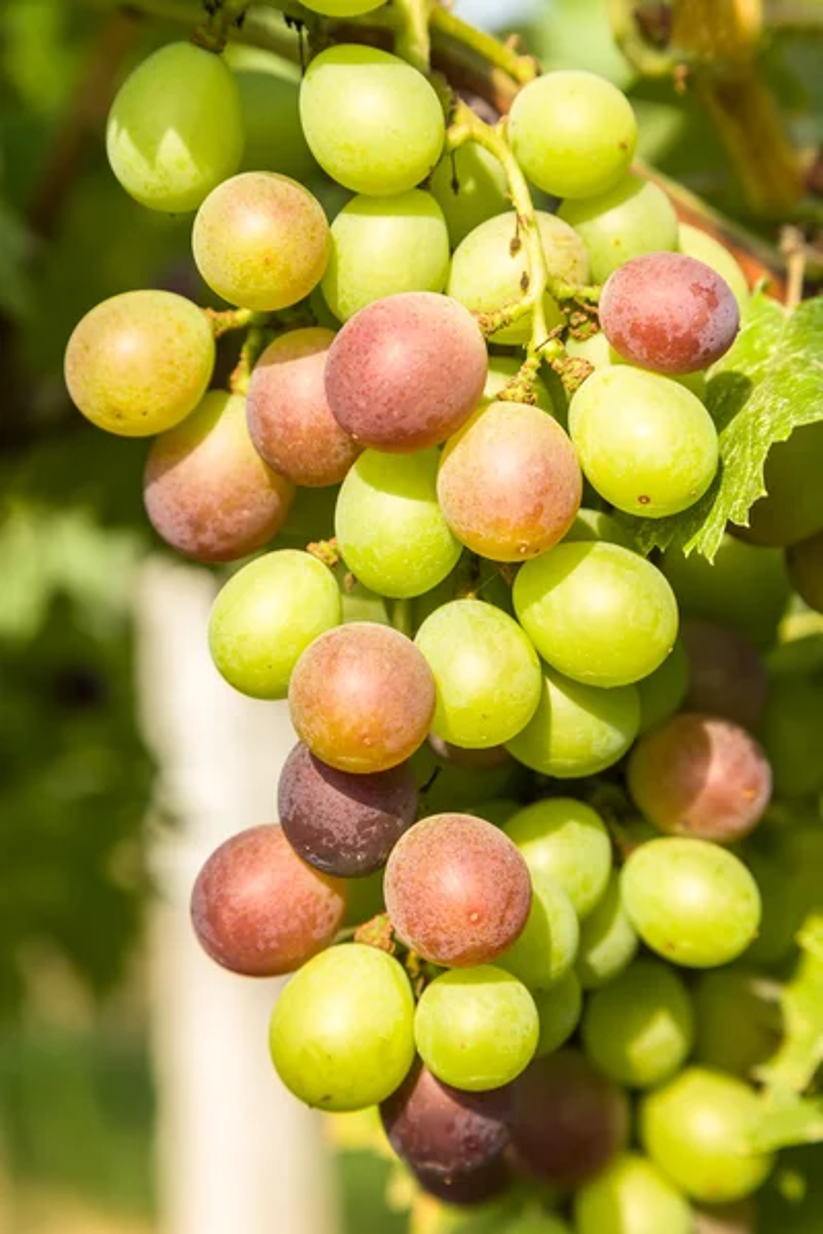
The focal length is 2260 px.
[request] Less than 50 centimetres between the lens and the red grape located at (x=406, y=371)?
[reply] Yes.
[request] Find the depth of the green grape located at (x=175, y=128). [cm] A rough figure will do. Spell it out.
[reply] Twenty-seven centimetres.
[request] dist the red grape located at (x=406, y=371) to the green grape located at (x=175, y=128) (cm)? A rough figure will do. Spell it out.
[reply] Five centimetres.
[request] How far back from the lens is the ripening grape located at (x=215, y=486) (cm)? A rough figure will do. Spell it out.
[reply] Twenty-seven centimetres.
